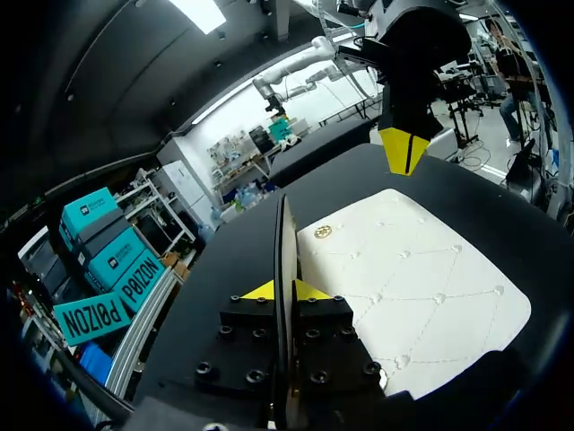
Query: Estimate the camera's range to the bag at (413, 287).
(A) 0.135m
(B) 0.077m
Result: A
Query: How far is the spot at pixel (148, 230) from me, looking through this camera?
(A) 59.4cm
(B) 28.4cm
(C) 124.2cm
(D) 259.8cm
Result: D
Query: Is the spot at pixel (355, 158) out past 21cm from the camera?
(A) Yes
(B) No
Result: A
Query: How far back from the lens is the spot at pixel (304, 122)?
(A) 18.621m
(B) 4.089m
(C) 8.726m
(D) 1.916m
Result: B
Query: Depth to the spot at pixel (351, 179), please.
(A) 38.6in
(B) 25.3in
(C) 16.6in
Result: C
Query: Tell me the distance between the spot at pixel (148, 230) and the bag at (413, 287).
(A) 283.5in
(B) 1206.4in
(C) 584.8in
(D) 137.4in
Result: D
